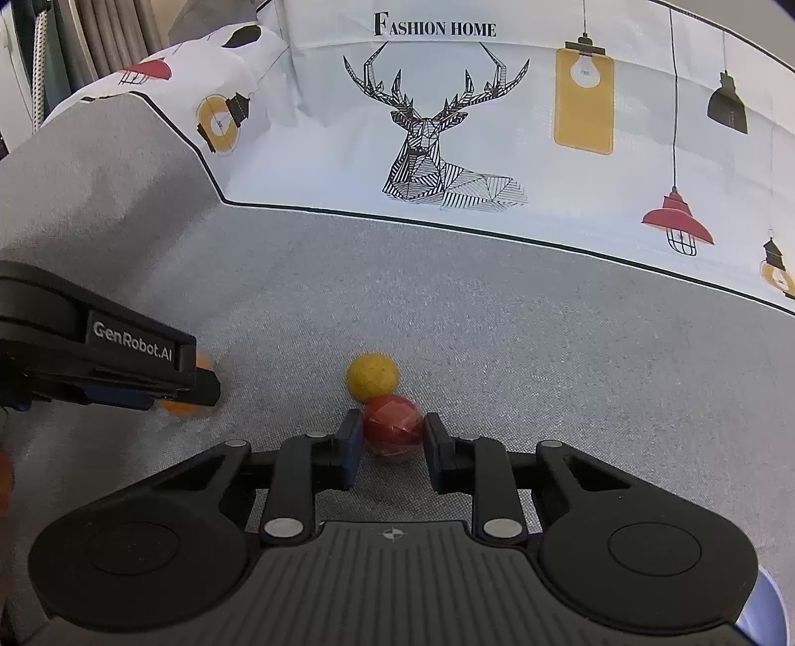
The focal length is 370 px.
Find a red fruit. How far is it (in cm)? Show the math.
Location: (393, 420)
Endpoints: (392, 457), (394, 395)
Apparent size = √((394 - 392)² + (457 - 395)²) = 62 px
Physical size ≈ 2.5 cm
Distance from the camera = focal length · physical size / apparent size = 370 · 2.5 / 62 = 14.9 cm
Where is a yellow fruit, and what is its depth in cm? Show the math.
Location: (373, 375)
Endpoints: (346, 385), (396, 366)
Apparent size = √((396 - 346)² + (385 - 366)²) = 53 px
Physical size ≈ 2.8 cm
Distance from the camera = focal length · physical size / apparent size = 370 · 2.8 / 53 = 19.5 cm
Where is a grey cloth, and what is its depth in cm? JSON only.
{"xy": [669, 380], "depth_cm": 18.1}
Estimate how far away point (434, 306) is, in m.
0.233
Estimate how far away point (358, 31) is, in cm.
30.2
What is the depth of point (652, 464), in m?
0.153
